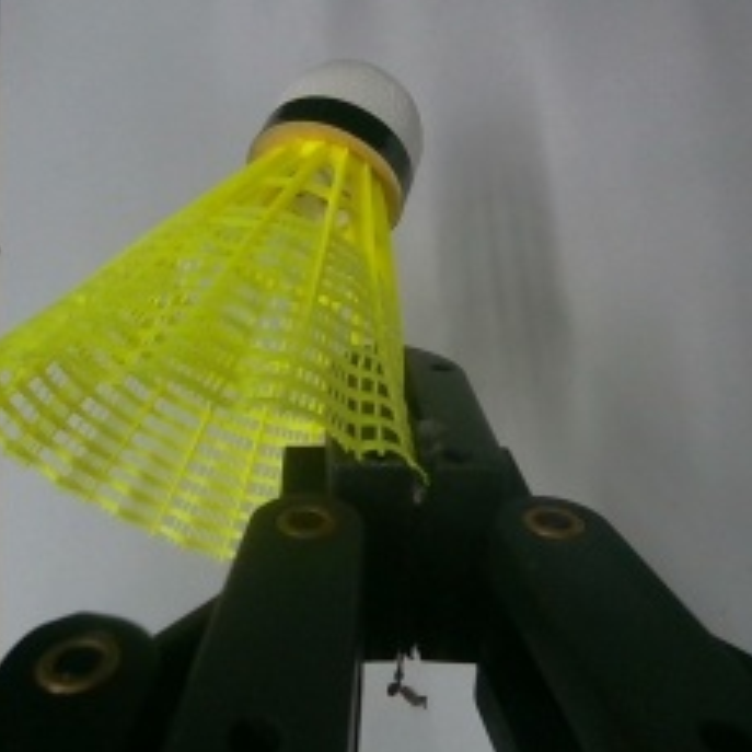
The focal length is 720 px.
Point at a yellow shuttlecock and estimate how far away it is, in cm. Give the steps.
Pixel: (215, 356)
Endpoints: (162, 226), (355, 454)
Span in pixels = sqrt((355 - 162)^2 + (454 - 226)^2) = 299 px
Physical span ≈ 3.5 cm
Depth = focal length * physical span / span in pixels = 720 * 3.5 / 299 = 8.4 cm
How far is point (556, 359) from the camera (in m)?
0.168
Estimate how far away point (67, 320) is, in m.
0.079
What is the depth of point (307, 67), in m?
0.203
